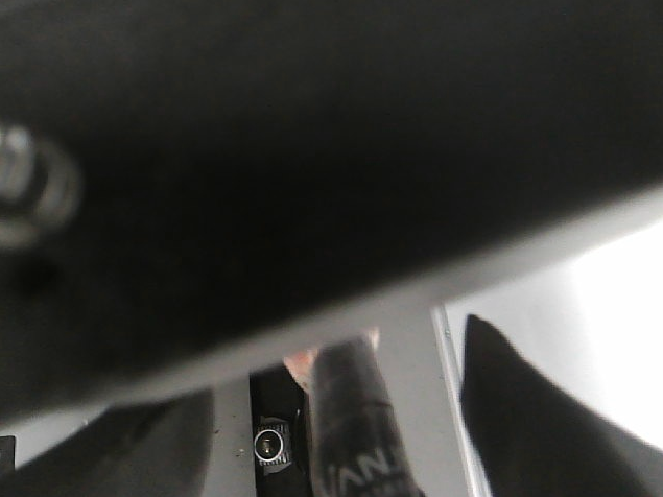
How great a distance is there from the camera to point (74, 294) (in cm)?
13.2

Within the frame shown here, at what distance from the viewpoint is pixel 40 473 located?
0.068m

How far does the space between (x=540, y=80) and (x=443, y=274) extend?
0.070 m

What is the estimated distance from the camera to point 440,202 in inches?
7.62

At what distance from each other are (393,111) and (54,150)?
9.2cm

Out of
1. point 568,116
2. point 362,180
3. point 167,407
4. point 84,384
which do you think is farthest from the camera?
point 568,116

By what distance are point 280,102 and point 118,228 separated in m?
0.055

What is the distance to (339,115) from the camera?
0.464 ft

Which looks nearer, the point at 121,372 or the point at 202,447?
the point at 202,447

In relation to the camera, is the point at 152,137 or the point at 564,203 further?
the point at 564,203

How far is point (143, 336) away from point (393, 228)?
0.249ft

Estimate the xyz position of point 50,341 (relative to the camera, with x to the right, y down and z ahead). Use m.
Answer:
(-0.070, 0.023, 0.130)

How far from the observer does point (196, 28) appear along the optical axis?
13.8 cm

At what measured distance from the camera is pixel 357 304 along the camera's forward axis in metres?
0.156

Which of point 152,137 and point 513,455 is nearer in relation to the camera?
point 513,455

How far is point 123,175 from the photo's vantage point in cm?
13.9

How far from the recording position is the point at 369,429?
11.7cm

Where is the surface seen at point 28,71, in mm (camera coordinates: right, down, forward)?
(-82, -48, 140)

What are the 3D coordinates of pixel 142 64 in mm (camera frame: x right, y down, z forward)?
(-51, -50, 139)

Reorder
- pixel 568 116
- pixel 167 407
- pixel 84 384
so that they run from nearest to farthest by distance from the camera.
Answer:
pixel 167 407, pixel 84 384, pixel 568 116

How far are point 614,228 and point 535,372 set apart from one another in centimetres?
13.4

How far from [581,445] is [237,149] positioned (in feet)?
0.350

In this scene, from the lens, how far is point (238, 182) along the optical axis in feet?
0.466
